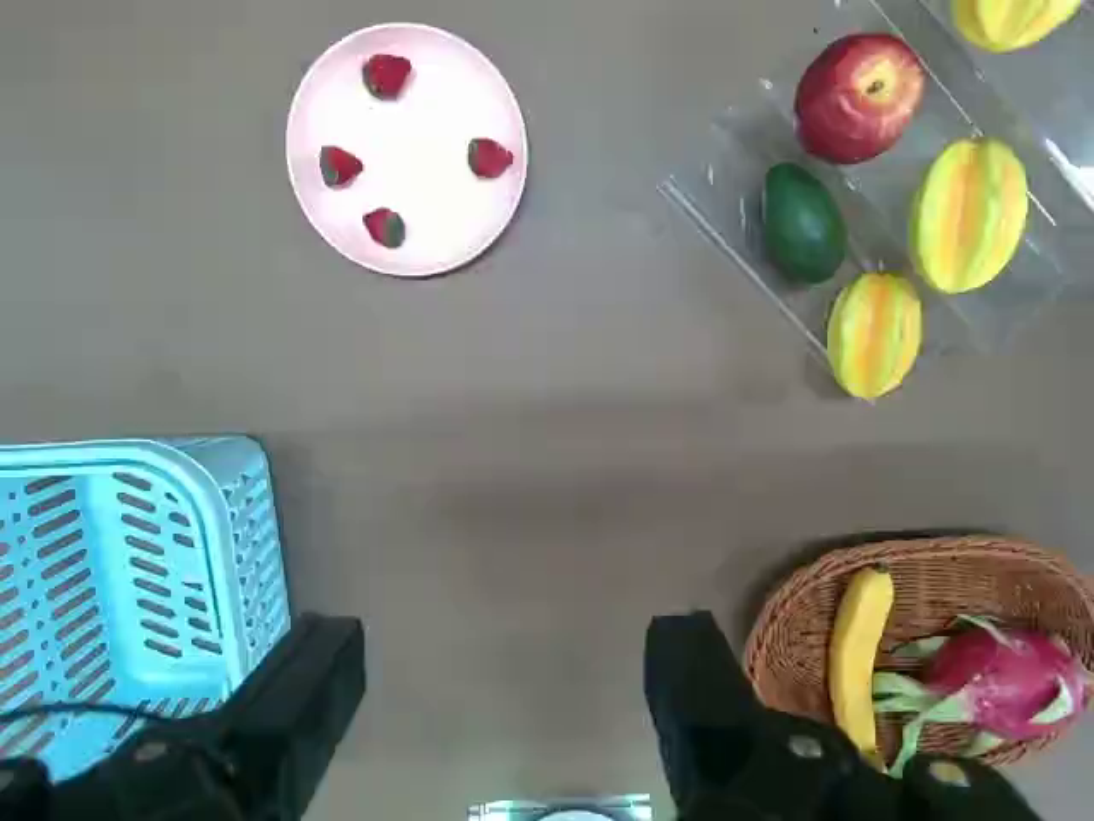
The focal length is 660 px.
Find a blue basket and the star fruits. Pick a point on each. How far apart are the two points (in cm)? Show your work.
Blue basket: at (120, 565), depth ≈ 62.6 cm
Star fruits: at (876, 332), depth ≈ 52.1 cm
Gap in the image plane ≈ 70.0 cm
Depth gap = 62.6 - 52.1 = 10.5 cm
Total distance = √(gap in the image plane² + depth gap²) = √(70.0² + 10.5²) = 70.8 cm
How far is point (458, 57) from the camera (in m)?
0.536
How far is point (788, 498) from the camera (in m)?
0.642
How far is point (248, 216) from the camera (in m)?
0.569
